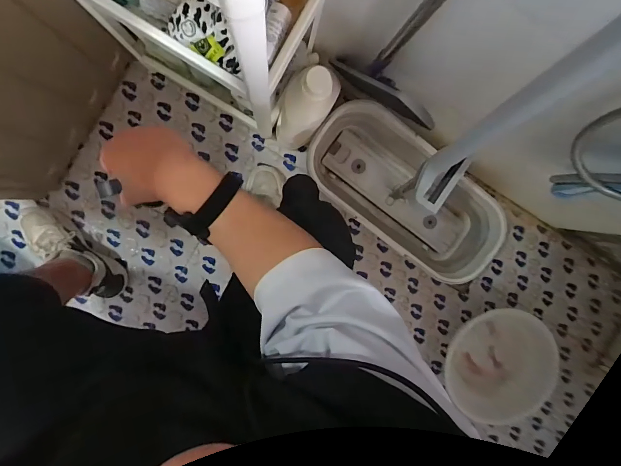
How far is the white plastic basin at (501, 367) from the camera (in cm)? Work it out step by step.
Edge pixels: (501, 308), (501, 425)
Real size ≈ 35.2 cm
Size in pixels = 425 − 308 = 117 px
Focal length ≈ 350 px
Depth = focal length × real size / size in pixels = 350 × 35.2 / 117 = 105.3 cm
